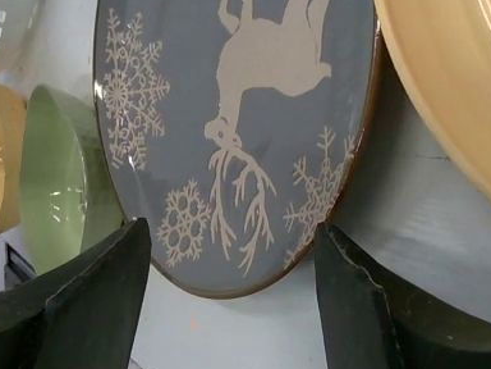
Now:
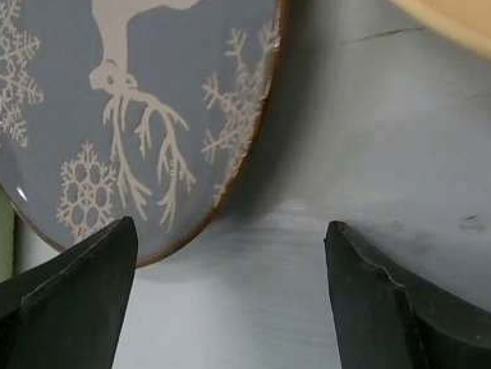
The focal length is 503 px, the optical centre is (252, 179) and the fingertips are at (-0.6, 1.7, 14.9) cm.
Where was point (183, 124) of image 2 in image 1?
[272, 190]
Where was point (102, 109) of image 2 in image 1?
[210, 156]
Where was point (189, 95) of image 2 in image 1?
[282, 168]
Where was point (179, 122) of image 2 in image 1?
[270, 187]
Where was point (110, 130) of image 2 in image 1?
[213, 175]
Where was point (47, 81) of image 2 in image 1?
[170, 120]
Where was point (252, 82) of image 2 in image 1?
[332, 177]
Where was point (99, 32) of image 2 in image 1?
[218, 93]
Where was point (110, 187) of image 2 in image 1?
[204, 223]
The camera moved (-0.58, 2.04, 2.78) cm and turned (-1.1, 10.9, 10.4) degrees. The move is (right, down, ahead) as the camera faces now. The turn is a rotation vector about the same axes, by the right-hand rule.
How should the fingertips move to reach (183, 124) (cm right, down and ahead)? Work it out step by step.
In image 1: (272, 190)
Lens distortion: small
With the camera's turn undone = (272, 190) rotated by (1.1, -10.9, -10.4) degrees = (177, 185)
Parallax in y = 185 - 124 = 61 px
Pixels from centre = 185 - 179 = 6 px
Depth = (focal length · move down - pixels from centre · move ahead) / parallax = (503 · 2.04 - 6 · 2.78) / 61 = (1026.12 - 16.68) / 61 = 1009.44 / 61 = 16.5 cm
Right of the camera = (x - centre x) · depth / focal length = (183 - 252) · 16.5 / 503 = -2.3 cm
Down from the camera = (y - centre y) · depth / focal length = (124 - 179) · 16.5 / 503 = -1.8 cm
From the fingertips = (right, down, depth) - fingertips = (-2.3, -1.8, 16.5) - (-0.6, 1.7, 14.9) = (-1.7, -3.5, 1.6) cm
Is that point where the fingertips would close? no
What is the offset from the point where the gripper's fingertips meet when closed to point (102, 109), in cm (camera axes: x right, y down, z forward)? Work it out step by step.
In image 1: (210, 156)
Lens distortion: small
With the camera's turn undone = (210, 156) rotated by (1.1, -10.9, -10.4) degrees = (107, 162)
Parallax in y = 162 - 109 = 53 px
Pixels from centre = 162 - 179 = -17 px
Depth = (focal length · move down - pixels from centre · move ahead) / parallax = (503 · 2.04 - (-17) · 2.78) / 53 = (1026.12 - (-47.26)) / 53 = 1073.38 / 53 = 20.3 cm
Right of the camera = (x - centre x) · depth / focal length = (102 - 252) · 20.3 / 503 = -6.1 cm
Down from the camera = (y - centre y) · depth / focal length = (109 - 179) · 20.3 / 503 = -2.8 cm
From the fingertips = (right, down, depth) - fingertips = (-6.1, -2.8, 20.3) - (-0.6, 1.7, 14.9) = (-5.5, -4.5, 5.4) cm
Is that point where the fingertips would close? no
